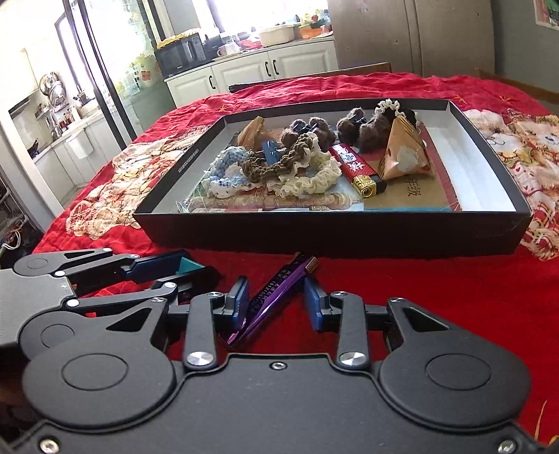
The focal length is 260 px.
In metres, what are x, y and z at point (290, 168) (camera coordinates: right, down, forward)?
(0.011, -0.044, 0.223)

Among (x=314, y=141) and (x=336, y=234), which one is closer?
(x=336, y=234)

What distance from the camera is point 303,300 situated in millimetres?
160

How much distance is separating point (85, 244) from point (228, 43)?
202.1cm

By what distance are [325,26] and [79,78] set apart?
3.178 meters

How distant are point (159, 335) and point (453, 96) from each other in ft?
1.657

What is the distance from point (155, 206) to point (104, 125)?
250.7 cm

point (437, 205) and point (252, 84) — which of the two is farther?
point (252, 84)

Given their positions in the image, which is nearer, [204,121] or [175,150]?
[175,150]

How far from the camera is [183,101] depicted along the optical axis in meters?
1.909

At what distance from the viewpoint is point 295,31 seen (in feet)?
4.812

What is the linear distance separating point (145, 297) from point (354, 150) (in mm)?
225

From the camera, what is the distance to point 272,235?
0.181 meters

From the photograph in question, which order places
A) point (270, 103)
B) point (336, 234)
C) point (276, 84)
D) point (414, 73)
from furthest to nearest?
1. point (414, 73)
2. point (276, 84)
3. point (270, 103)
4. point (336, 234)

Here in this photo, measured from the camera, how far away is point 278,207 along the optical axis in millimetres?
228

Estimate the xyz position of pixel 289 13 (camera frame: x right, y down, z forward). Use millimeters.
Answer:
(93, -1614, 1568)

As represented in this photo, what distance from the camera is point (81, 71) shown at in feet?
7.415

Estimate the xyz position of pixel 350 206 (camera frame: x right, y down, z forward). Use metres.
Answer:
(0.060, -0.011, 0.206)

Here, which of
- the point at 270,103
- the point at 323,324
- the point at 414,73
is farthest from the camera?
the point at 414,73

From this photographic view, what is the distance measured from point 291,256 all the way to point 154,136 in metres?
0.503

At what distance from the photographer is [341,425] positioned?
36mm

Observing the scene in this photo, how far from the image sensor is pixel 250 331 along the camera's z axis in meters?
0.145

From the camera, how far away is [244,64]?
160.0cm
